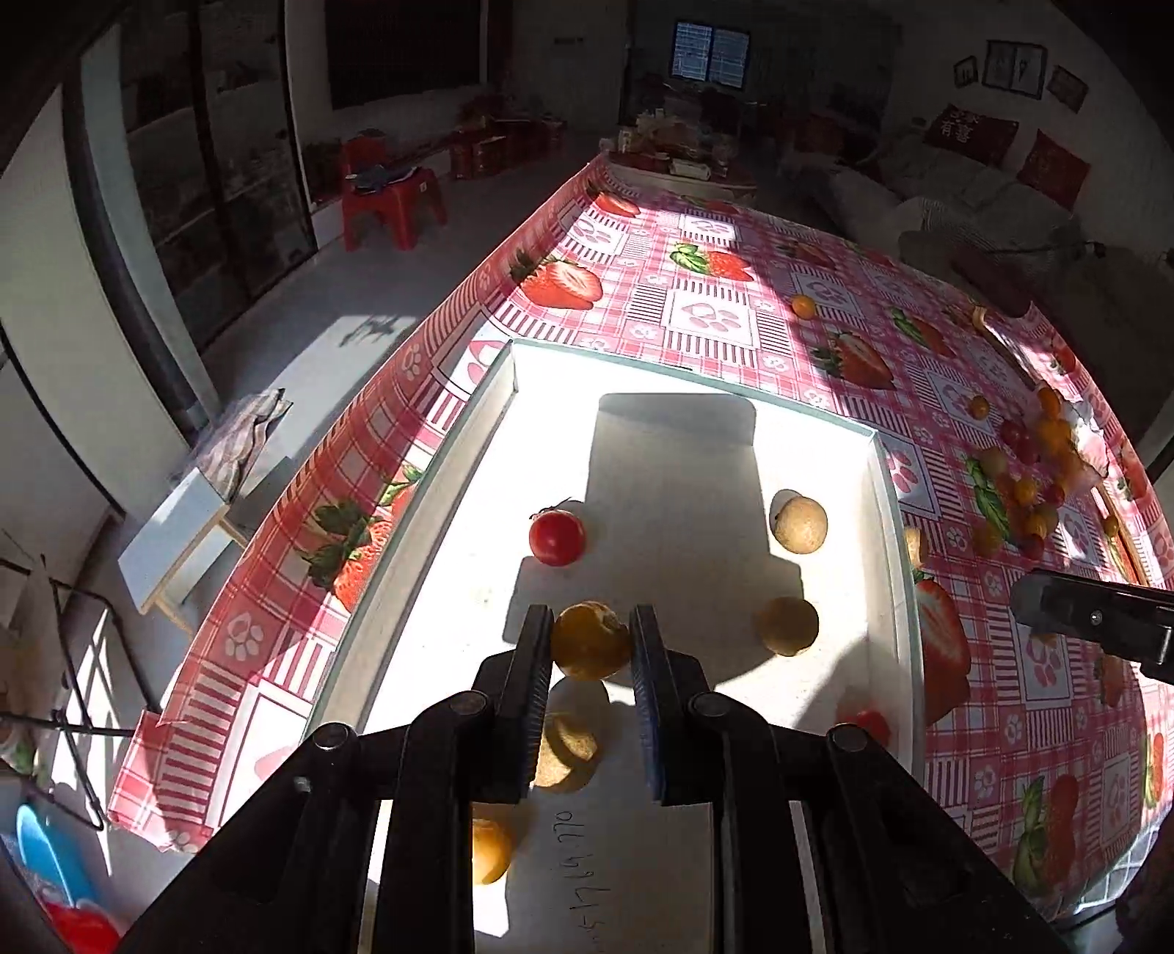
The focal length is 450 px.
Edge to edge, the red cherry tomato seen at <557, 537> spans 2 centimeters.
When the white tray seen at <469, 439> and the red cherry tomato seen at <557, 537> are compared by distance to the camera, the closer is the red cherry tomato.
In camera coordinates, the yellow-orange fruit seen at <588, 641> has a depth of 11 centimeters.
